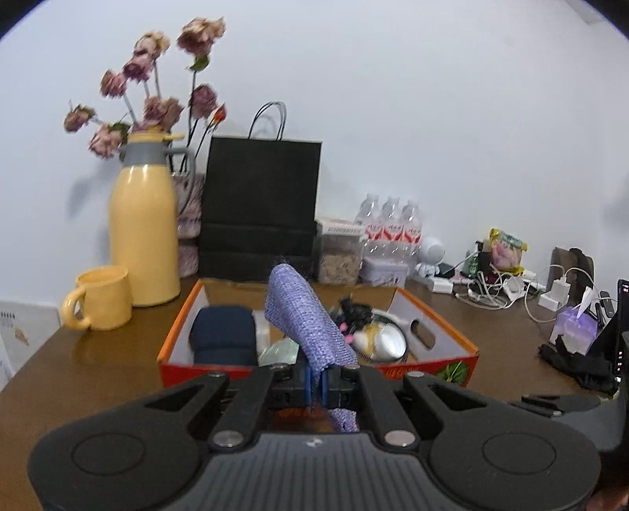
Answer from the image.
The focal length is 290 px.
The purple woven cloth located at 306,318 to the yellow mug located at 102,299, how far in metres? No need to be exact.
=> approx. 0.37 meters
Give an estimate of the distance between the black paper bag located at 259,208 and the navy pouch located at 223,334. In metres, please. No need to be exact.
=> approx. 0.38 meters
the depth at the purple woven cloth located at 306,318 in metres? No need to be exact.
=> approx. 0.16 meters
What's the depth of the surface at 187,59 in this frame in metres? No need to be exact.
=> approx. 0.54 meters
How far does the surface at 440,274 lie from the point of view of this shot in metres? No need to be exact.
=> approx. 0.80 meters
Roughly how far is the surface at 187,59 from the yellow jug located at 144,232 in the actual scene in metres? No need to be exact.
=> approx. 0.51 meters
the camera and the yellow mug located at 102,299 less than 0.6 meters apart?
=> yes
